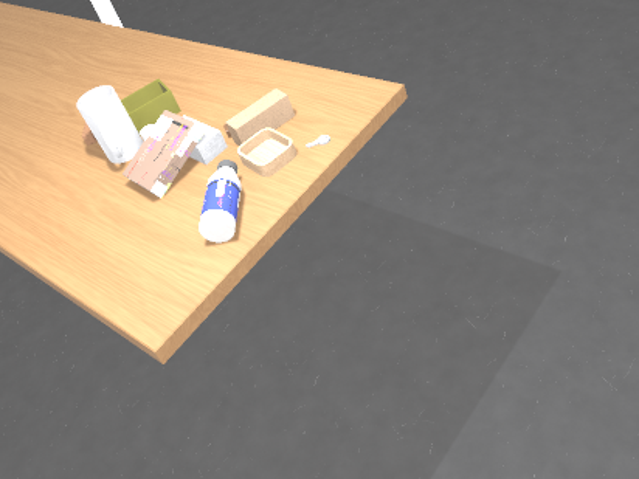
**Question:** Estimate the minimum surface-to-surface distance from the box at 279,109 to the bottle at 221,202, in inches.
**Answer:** 2.5 in

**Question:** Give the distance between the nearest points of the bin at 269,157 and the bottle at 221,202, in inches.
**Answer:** 0.7 in

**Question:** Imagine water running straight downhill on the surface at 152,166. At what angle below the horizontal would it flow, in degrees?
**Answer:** 21 deg

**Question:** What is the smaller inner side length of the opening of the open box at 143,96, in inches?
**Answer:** 2.0 in

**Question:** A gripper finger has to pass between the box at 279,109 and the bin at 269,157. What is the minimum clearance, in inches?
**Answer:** 0.4 in

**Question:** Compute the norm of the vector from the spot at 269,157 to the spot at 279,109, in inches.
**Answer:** 3.5 in

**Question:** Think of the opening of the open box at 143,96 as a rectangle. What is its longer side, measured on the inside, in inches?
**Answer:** 3.0 in

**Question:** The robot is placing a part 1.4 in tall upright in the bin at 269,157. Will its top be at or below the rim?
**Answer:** no

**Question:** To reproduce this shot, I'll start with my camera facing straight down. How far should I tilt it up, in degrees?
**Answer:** 45 deg

